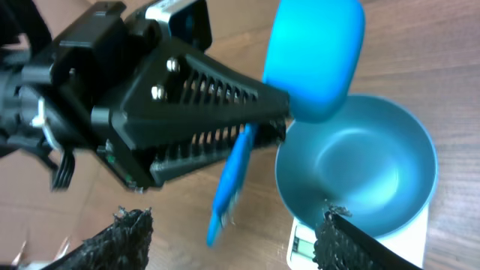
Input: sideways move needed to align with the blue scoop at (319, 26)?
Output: 1.6 inches to the right.
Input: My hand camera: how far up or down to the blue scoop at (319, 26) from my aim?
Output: 2.7 inches up.
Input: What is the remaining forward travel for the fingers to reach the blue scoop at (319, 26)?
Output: About 2.4 inches.
